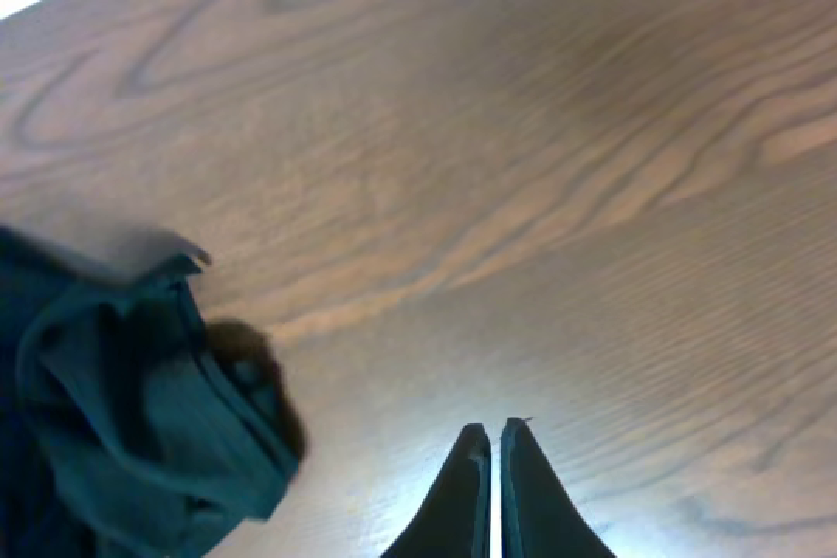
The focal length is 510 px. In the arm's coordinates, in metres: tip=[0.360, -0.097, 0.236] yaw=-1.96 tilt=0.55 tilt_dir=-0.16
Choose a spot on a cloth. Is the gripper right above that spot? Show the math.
Cloth: at (146, 459)
Spot straight below the gripper: (542, 366)
Offset right in the image ~ -0.271 m
Offset up in the image ~ -0.068 m
Image right, in the arm's axes = (cos(yaw), sin(yaw)) = (cos(-1.96), sin(-1.96)) = (-0.379, -0.925)
Image up, in the arm's axes = (-sin(yaw), cos(yaw)) = (0.925, -0.379)
Move = offset right * image right + offset up * image up = -0.271 * (-0.379, -0.925) + (-0.068) * (0.925, -0.379) = (0.040, 0.276) m
Target = tip + move = (0.360, -0.097) + (0.040, 0.276) = (0.400, 0.179) m
Distance to move = sqrt(0.040**2 + 0.276**2) = 0.279 m
Lined up (within 0.02 m)? 0.279 >= 0.02, so no
